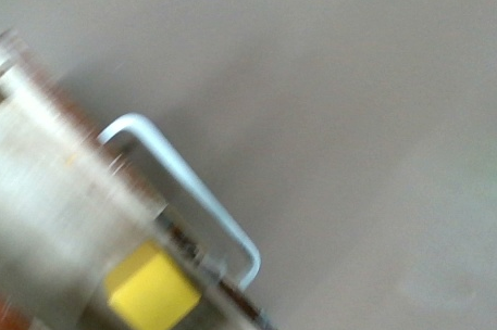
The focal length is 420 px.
| the block width | 5 centimeters |
| front-most of the handle, the block | the block |
| real distance the handle at pixel (187, 188) to the block at pixel (152, 294) | 19 centimeters |
